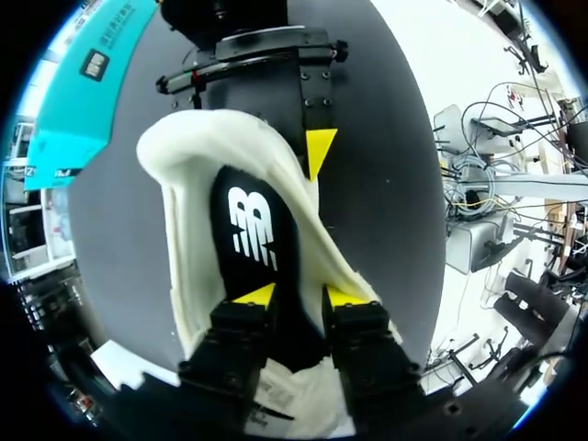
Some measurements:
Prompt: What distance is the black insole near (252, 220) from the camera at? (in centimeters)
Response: approximately 12.8 cm

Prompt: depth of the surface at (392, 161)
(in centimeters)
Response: approximately 15.4 cm

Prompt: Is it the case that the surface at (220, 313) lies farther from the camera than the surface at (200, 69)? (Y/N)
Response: N

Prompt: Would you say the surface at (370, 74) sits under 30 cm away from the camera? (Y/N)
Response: Y

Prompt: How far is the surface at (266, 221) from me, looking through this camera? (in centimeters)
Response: approximately 12.7 cm

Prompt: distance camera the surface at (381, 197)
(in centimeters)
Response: approximately 15.8 cm

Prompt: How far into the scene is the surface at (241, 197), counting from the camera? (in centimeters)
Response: approximately 12.6 cm

